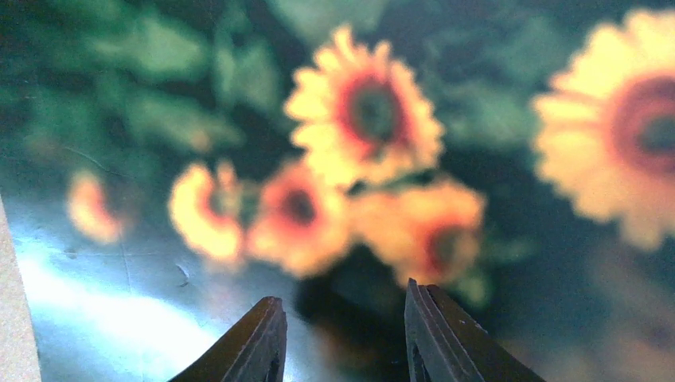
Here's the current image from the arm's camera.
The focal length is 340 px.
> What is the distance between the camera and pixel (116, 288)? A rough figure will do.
approx. 0.11 metres
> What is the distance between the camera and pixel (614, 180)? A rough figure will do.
approx. 0.08 metres
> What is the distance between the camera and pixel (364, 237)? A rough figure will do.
approx. 0.10 metres
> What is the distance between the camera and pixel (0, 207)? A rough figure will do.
approx. 0.12 metres
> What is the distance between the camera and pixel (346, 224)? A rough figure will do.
approx. 0.10 metres
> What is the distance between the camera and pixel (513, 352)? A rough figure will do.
approx. 0.09 metres
